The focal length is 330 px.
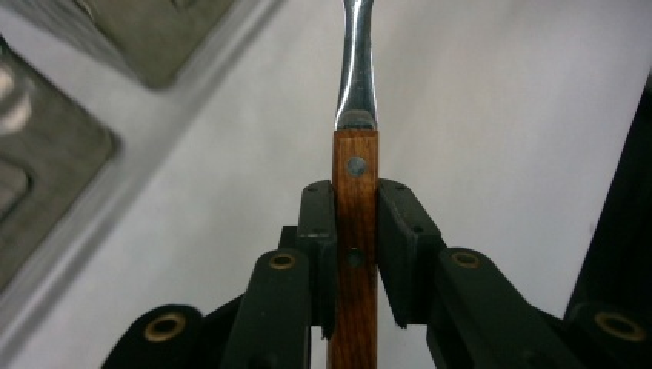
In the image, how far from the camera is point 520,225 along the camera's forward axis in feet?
0.59

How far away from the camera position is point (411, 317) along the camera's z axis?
75 mm

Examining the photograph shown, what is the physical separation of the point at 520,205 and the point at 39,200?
0.772 ft

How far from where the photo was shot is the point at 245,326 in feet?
0.17

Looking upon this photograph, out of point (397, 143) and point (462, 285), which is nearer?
point (462, 285)

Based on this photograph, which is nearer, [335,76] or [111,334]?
[111,334]

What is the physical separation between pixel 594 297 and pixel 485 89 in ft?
0.41

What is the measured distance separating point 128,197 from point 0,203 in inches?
1.91

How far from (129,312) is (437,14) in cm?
24.4

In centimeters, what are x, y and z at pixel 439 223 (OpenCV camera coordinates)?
(6.0, 2.0, 17.6)

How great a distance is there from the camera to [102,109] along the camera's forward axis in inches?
7.23

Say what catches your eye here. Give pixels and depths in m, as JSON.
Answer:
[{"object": "handle", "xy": [354, 231], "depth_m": 0.093}]

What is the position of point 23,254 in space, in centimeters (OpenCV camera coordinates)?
(-13.9, 3.2, 15.3)

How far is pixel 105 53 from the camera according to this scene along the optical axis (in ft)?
0.56

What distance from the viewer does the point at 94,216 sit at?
0.551 feet

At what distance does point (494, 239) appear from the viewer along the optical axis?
0.576 feet

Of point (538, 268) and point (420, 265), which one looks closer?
point (420, 265)

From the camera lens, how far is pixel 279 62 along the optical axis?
198mm
